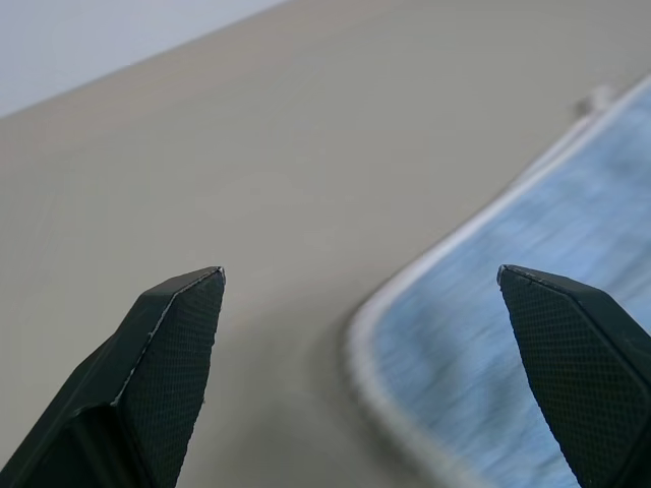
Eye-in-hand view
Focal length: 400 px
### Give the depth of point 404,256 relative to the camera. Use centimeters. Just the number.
19.7

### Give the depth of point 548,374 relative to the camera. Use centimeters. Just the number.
8.1

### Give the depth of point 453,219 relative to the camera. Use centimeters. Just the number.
20.8

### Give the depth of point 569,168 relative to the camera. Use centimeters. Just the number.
21.8

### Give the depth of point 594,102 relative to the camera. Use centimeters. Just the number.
25.3

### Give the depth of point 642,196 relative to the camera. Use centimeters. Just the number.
19.3

